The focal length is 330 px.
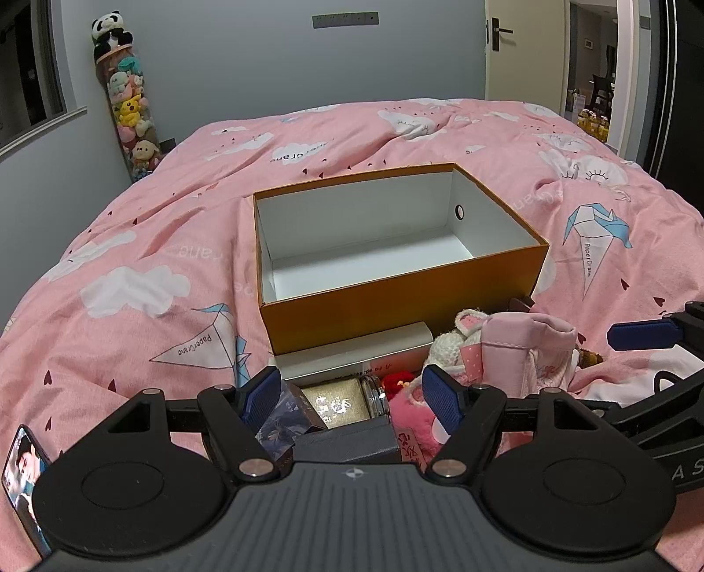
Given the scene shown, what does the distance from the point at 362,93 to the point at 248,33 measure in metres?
0.882

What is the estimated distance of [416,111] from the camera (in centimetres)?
99.9

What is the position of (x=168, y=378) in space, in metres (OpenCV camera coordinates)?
(-0.180, 0.080, 0.275)

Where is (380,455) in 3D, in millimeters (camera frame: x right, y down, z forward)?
(18, 108, 204)

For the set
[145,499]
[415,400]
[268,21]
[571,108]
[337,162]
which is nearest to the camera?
[145,499]

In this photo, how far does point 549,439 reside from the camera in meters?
0.062

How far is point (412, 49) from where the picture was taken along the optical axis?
67.84 inches

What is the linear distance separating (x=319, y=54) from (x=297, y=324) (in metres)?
2.128

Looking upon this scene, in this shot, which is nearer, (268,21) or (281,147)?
(281,147)

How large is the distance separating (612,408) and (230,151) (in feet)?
3.250

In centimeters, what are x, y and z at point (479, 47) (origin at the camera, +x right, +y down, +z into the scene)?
(88.7, -174.6, 170.3)

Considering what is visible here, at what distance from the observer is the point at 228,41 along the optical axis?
59.81 inches

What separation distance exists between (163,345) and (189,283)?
0.096 m

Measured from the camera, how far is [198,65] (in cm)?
157.4

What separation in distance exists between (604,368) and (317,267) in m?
0.383

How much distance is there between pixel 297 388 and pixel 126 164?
2378 mm

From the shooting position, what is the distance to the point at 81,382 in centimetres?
20.6

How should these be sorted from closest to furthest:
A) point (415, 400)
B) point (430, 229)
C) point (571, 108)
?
1. point (415, 400)
2. point (430, 229)
3. point (571, 108)

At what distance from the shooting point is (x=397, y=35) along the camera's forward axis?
165.4 cm

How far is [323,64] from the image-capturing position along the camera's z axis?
5.745 feet

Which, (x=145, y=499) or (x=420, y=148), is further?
(x=420, y=148)

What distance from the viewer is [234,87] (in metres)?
1.739

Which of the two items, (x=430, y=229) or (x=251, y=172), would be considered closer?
(x=430, y=229)
